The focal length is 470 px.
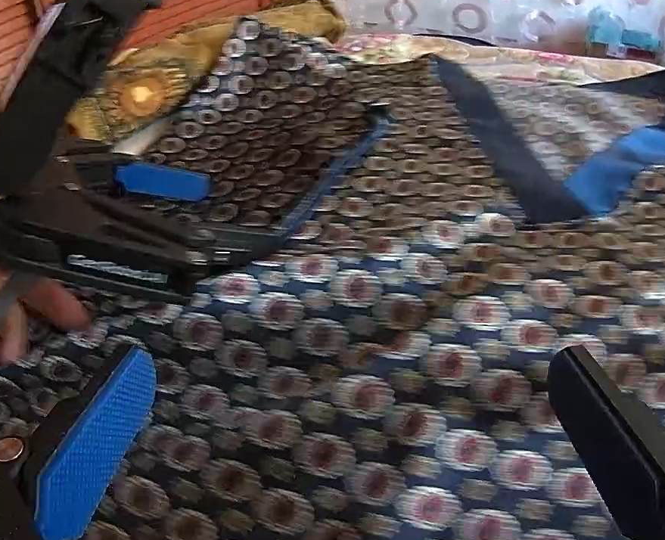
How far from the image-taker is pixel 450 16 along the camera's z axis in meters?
1.830

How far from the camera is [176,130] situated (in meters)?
0.389

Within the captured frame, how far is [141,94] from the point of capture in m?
0.382

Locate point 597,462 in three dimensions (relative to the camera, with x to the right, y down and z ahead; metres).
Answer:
(0.055, 0.043, 0.085)

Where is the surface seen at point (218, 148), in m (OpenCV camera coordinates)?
(-0.093, -0.096, 0.370)

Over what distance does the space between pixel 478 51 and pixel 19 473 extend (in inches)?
57.83

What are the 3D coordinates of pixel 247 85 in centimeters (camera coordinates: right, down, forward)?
(-7.8, -16.3, 40.2)

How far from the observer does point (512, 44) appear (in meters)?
1.782

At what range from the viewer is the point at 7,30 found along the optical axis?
639mm

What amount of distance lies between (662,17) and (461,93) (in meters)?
1.763

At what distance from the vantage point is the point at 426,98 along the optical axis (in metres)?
0.357

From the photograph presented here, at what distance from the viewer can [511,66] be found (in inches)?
46.03

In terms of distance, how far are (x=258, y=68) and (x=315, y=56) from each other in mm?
54

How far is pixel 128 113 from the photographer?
379mm

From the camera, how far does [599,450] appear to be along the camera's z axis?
0.278 ft
